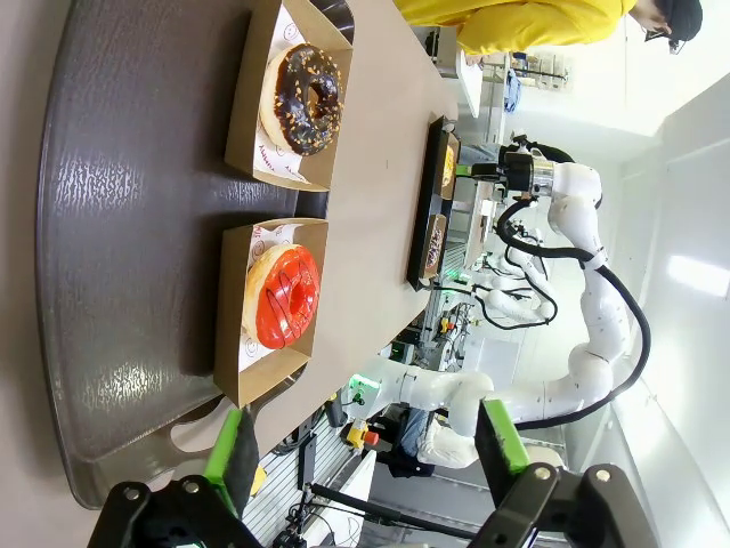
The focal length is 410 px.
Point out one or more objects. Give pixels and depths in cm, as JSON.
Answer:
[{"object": "chocolate donut", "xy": [302, 99], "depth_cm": 29.1}, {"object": "red donut", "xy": [283, 297], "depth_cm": 33.3}]

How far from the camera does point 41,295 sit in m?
0.164

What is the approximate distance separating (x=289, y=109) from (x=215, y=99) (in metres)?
0.057

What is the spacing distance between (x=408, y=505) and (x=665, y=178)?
3.827m

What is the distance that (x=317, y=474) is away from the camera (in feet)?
3.355

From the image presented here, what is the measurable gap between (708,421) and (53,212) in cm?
285.1

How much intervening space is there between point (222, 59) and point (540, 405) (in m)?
0.969

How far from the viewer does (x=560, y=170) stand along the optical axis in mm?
856

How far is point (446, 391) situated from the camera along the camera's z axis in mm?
1051

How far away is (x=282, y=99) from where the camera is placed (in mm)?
279

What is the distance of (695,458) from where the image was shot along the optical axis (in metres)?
1.744

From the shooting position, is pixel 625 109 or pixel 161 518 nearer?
pixel 161 518

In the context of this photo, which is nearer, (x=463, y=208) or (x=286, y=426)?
(x=286, y=426)

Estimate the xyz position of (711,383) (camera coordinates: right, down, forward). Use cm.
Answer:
(213.5, 63.8, 183.2)

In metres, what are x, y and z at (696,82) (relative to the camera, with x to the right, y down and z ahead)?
(2.990, -1.767, 2.520)

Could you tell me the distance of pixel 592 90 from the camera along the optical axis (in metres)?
4.091

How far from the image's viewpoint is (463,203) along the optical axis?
2376 millimetres

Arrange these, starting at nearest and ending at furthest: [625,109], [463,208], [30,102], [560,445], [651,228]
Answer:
[30,102]
[463,208]
[651,228]
[625,109]
[560,445]
